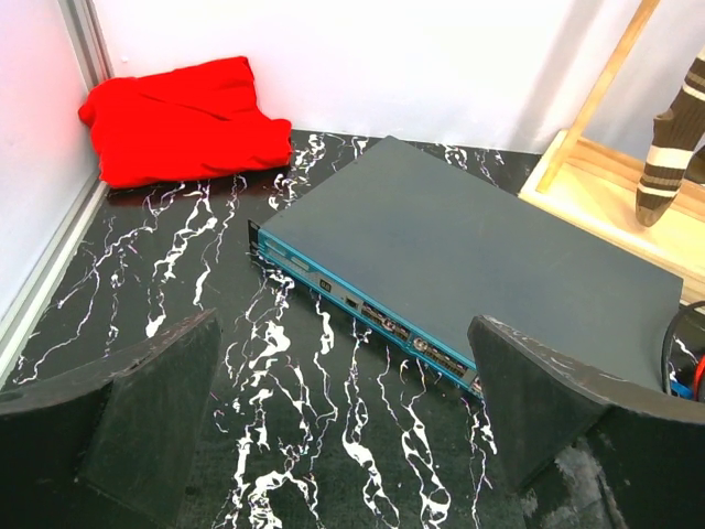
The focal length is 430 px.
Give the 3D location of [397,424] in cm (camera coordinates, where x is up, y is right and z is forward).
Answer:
(-14.7, 4.1, 40.3)

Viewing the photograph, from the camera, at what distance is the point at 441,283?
1.546 ft

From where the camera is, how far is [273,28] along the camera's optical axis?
0.602 meters

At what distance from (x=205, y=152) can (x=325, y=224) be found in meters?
0.219

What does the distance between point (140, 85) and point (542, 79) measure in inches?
24.15

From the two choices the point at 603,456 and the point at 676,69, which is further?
the point at 676,69

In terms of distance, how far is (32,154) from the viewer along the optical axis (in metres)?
0.496

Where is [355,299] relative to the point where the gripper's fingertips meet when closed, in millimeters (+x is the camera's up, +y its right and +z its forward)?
(-13, 3, 307)

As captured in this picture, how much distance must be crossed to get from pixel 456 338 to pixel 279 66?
482 millimetres

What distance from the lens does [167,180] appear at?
57.2cm

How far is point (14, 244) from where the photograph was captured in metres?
0.471

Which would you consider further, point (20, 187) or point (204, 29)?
point (204, 29)

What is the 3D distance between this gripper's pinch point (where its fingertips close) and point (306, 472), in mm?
267

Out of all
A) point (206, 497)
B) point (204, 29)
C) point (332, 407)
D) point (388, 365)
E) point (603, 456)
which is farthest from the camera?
point (204, 29)

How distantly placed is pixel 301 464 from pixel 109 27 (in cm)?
62.1

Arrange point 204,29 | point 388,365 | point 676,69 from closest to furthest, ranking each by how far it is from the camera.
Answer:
point 388,365 < point 204,29 < point 676,69

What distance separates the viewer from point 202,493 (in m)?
0.344

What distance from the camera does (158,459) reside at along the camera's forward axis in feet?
0.327

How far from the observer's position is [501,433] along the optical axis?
0.121 metres

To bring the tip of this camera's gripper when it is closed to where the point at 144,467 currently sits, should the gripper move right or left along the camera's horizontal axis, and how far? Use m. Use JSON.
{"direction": "left", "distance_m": 0.044}

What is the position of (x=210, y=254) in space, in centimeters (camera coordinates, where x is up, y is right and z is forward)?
(1.7, -17.1, 51.2)

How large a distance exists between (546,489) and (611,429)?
3.2 centimetres

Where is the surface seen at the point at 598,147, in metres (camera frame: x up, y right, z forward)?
(0.204, 0.412, 0.716)

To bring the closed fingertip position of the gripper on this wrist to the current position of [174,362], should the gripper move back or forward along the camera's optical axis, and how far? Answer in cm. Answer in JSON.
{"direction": "back", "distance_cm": 4.2}

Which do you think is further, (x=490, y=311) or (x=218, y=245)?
(x=218, y=245)

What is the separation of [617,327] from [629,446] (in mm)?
464

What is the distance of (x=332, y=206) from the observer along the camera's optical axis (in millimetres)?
532
